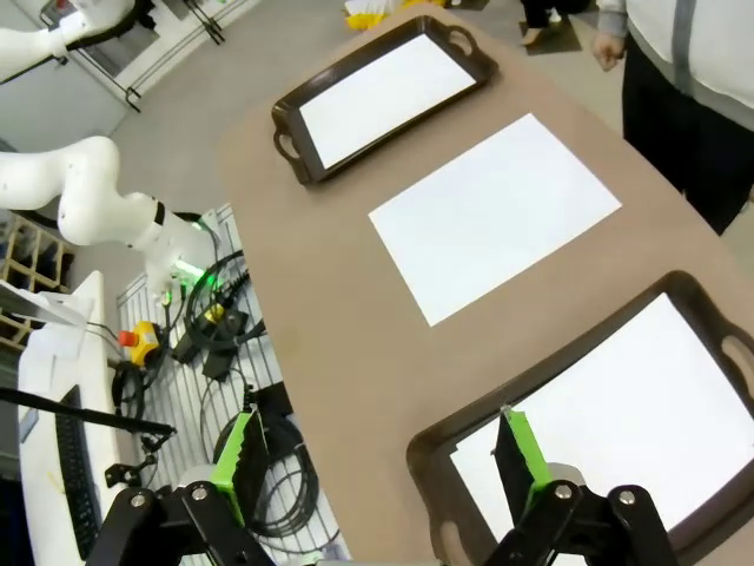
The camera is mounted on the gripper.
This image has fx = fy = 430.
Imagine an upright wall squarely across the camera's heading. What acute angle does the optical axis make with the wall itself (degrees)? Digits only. 33
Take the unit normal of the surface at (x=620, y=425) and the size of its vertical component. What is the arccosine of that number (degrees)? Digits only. 0
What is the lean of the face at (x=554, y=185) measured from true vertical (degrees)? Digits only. 89
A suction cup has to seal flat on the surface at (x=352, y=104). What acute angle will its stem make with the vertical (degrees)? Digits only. 1
